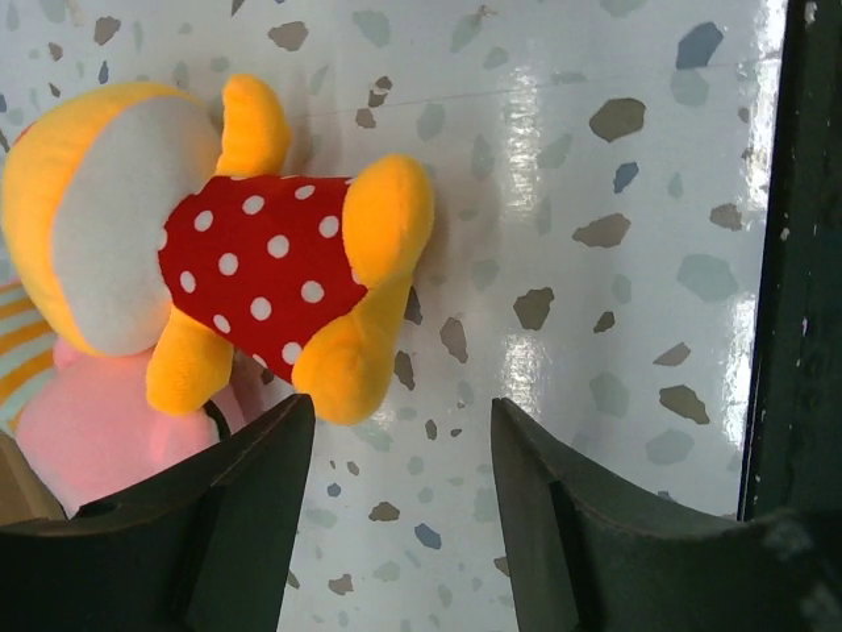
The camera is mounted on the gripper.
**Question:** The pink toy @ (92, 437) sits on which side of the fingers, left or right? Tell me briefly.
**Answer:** To reach the pink toy @ (92, 437), the hand has to go left.

